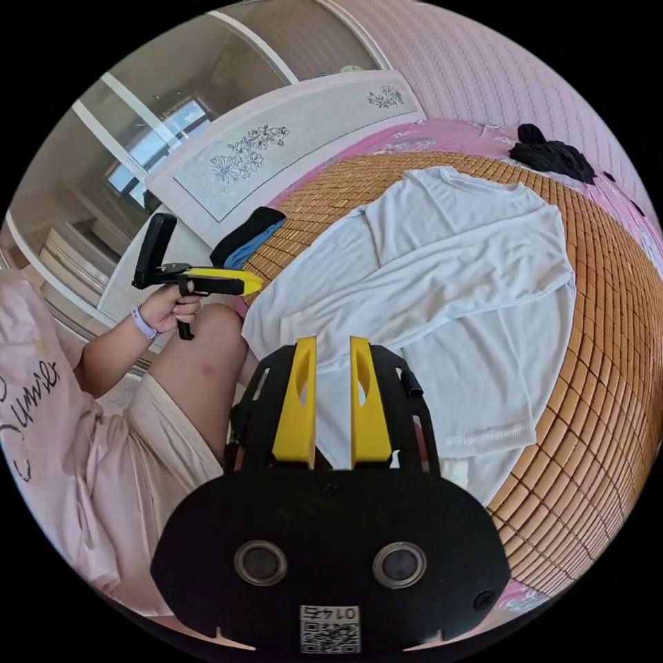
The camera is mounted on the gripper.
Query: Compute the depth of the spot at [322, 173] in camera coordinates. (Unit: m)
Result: Around 0.758 m.
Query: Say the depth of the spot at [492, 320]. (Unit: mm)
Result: Maybe 199 mm.
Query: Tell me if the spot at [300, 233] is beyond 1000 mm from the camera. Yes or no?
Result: No.
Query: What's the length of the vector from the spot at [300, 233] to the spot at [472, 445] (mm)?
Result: Best guess: 596 mm.
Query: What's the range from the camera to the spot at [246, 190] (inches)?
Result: 28.9 in, roughly.
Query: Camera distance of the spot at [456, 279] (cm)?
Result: I'd estimate 24.5 cm.
